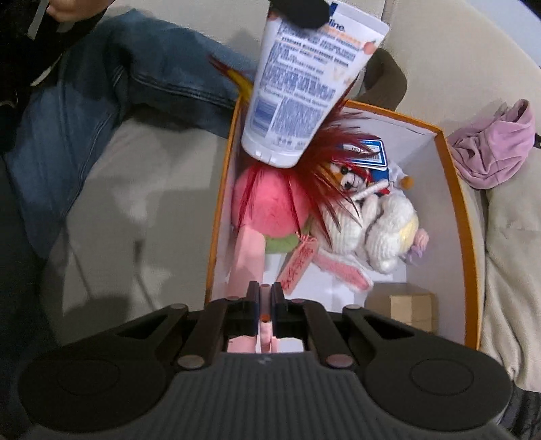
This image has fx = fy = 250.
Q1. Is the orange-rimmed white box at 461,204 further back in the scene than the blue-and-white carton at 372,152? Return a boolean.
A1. False

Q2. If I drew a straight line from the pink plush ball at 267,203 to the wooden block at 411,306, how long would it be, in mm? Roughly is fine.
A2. About 167 mm.

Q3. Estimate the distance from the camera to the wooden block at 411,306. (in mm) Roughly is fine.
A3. About 206 mm.

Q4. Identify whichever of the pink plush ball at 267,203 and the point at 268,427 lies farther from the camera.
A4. The pink plush ball at 267,203.

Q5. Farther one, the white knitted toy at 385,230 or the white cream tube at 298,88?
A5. The white knitted toy.

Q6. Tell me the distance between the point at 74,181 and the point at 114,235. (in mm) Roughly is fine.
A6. About 108 mm.

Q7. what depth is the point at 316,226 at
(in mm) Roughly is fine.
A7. About 249 mm.

